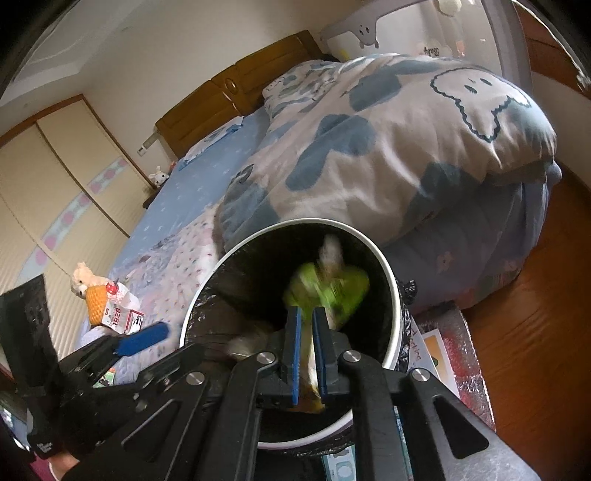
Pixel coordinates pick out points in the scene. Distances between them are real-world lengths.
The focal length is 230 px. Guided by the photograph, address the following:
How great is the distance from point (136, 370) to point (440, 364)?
1.558 ft

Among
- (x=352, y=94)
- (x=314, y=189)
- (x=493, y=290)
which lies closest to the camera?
(x=314, y=189)

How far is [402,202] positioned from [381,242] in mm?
55

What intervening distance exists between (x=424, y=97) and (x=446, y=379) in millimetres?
413

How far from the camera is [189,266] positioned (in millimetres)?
317

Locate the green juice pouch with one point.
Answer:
(327, 292)

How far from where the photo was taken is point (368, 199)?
0.750ft

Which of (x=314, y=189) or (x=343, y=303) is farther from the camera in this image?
(x=314, y=189)

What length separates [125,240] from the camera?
1.718 m

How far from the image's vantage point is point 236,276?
9.57 inches

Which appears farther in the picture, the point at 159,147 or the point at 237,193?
the point at 159,147

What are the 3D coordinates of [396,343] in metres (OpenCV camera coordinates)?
(0.055, 0.051, 0.115)

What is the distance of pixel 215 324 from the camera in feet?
0.743

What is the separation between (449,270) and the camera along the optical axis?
0.354 metres

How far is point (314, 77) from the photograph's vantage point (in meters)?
1.074

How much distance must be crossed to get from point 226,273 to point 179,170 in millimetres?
1872

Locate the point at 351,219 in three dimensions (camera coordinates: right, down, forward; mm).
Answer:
(53, -36, 236)

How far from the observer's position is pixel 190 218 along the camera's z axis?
71.4 centimetres
